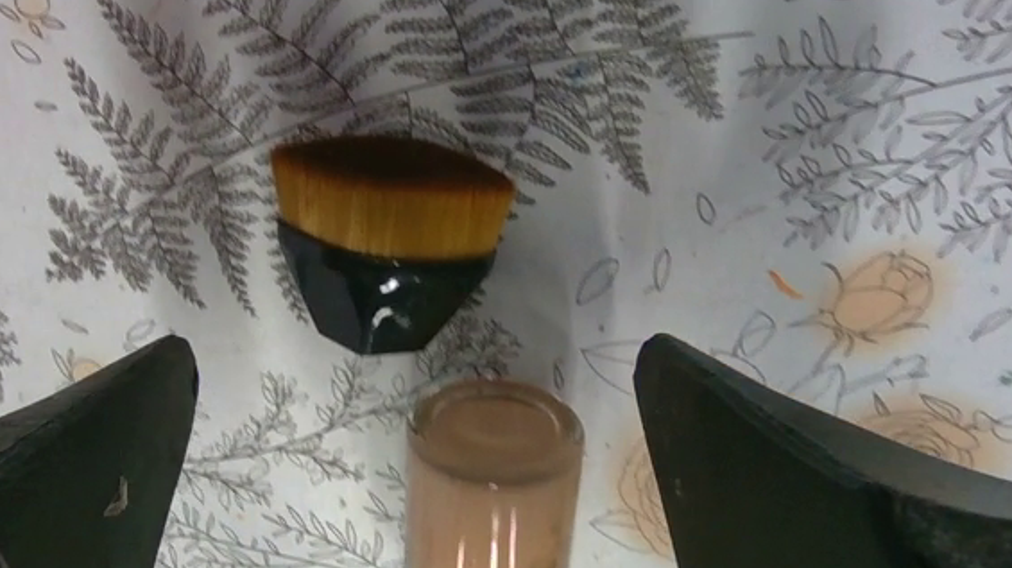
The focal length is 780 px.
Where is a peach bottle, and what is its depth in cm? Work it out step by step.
Pixel: (491, 518)
Opposite edges: (407, 525), (571, 529)
Size in the image = √((571 − 407)² + (529 − 525)²) = 164 px
True size ≈ 3.3 cm
Distance from the camera = focal length × true size / size in the image = 780 × 3.3 / 164 = 15.7 cm
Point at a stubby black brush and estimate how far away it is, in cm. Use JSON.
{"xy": [387, 240], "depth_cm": 14.2}
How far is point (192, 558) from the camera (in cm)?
21.3
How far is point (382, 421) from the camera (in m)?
0.186
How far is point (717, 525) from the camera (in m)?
0.109
